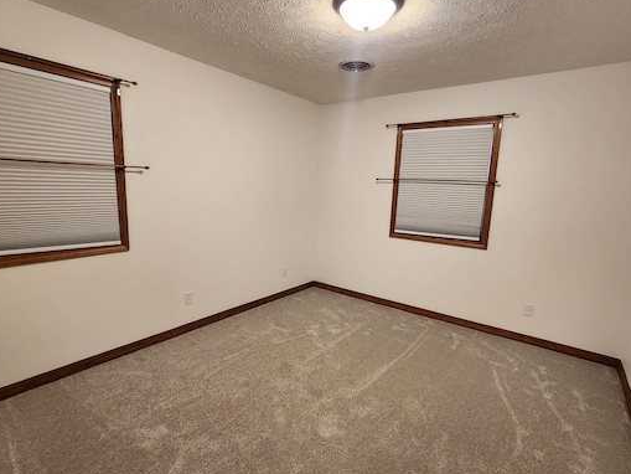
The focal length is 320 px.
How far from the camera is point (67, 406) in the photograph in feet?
6.63

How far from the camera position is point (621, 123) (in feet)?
8.25

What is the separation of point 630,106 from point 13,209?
4.47 m

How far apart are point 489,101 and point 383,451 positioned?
3.12 m

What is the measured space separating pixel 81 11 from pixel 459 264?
3.74 metres

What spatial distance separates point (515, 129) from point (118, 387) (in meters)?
3.90

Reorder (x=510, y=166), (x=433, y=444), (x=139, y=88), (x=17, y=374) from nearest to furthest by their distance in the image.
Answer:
(x=433, y=444) → (x=17, y=374) → (x=139, y=88) → (x=510, y=166)

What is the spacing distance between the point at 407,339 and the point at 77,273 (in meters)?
2.82

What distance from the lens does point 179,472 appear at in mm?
1580

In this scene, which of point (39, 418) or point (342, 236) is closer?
point (39, 418)

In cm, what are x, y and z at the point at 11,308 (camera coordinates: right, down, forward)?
(-196, 46, 207)

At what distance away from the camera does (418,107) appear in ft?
11.5

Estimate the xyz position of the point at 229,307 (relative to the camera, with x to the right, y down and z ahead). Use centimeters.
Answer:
(-94, 77, 351)

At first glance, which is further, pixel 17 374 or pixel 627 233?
pixel 627 233

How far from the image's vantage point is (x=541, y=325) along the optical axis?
2979 millimetres

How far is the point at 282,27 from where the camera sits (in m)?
2.19

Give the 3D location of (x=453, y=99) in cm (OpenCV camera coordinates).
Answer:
(142, -141, 328)

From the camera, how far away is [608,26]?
1.96 metres

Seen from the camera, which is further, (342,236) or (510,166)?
(342,236)

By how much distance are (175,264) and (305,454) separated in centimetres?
197

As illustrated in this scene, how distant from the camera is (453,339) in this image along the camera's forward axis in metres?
3.09

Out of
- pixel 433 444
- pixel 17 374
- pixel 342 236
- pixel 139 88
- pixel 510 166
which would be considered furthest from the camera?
pixel 342 236

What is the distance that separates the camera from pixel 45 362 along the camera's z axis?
2.23 meters
